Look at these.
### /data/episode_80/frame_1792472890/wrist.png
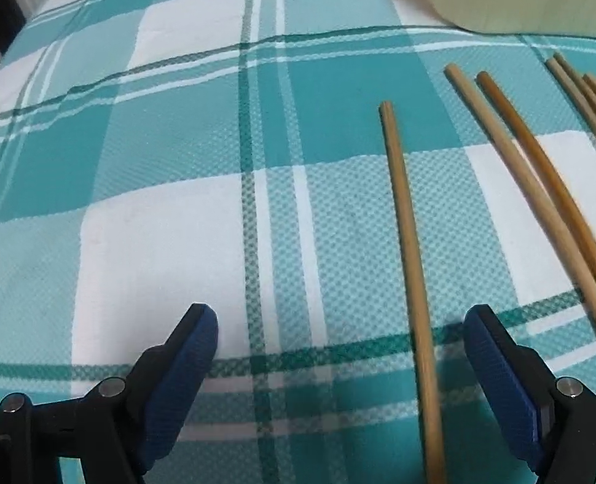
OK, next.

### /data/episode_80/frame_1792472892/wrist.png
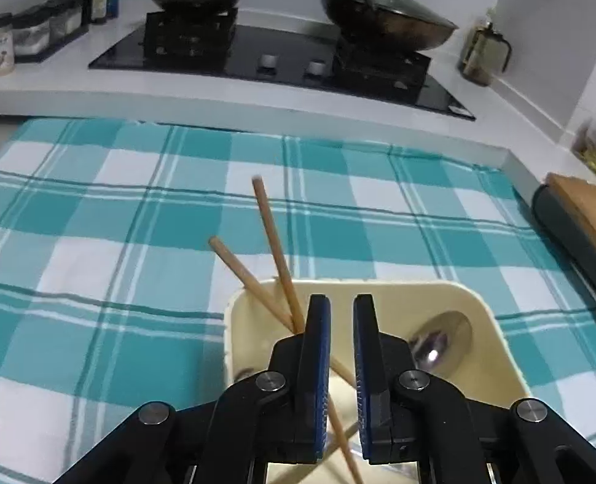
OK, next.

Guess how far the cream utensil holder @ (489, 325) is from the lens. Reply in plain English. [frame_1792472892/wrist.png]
The depth is 20.4 cm.
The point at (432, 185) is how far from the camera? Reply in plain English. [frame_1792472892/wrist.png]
52.6 cm, roughly.
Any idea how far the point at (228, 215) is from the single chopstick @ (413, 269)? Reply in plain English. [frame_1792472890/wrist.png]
About 7.0 cm, straight-line.
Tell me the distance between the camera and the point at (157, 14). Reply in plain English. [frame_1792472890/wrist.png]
Somewhere near 21.7 cm.
